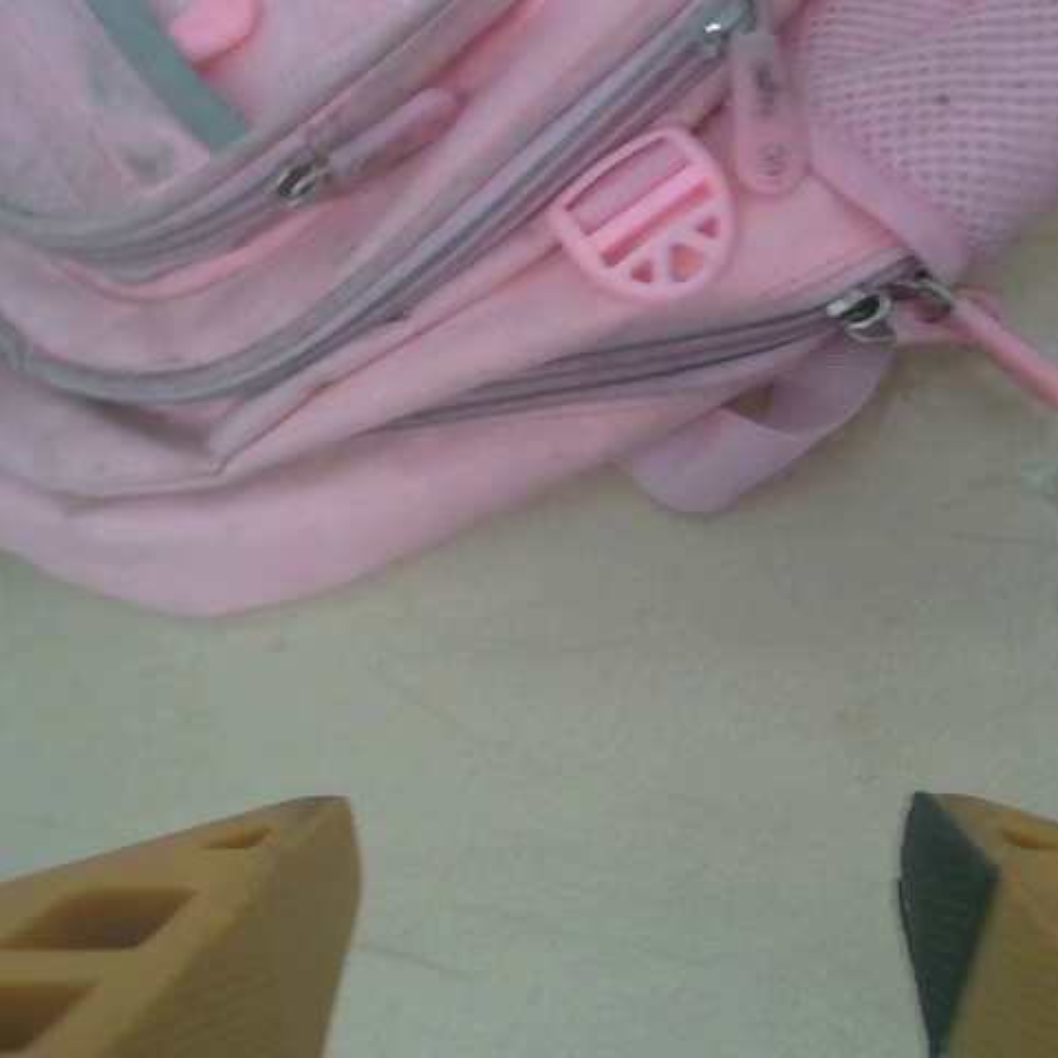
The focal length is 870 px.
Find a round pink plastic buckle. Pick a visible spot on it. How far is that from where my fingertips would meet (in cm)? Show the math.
Where the fingertips would meet: pixel (633, 836), depth ≈ 9.4 cm
Round pink plastic buckle: pixel (646, 210), depth ≈ 16.3 cm
Forward = object depth - fingertip depth = 16.3 - 9.4 = 6.9 cm
Right of the fingertips ≈ 0.3 cm
Down from the fingertips ≈ -9.3 cm
Distance = √(forward² + right² + down²) = √(6.9² + 0.3² + (-9.3)²) = 11.6 cm
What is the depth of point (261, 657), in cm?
22.2
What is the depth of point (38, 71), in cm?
18.4
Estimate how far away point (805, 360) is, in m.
0.18
